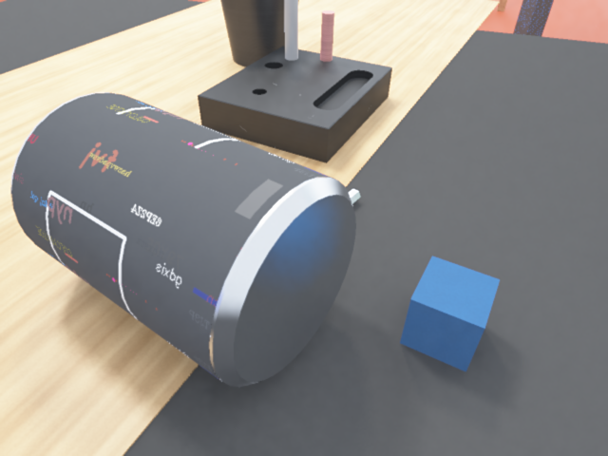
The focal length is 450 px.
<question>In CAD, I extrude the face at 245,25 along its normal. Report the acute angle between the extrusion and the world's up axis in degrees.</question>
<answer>83 degrees.</answer>
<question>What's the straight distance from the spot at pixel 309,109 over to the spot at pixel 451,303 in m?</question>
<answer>0.164 metres.</answer>
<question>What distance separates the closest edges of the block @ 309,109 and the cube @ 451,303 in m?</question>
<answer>0.114 metres.</answer>
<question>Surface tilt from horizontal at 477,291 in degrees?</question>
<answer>0 degrees.</answer>
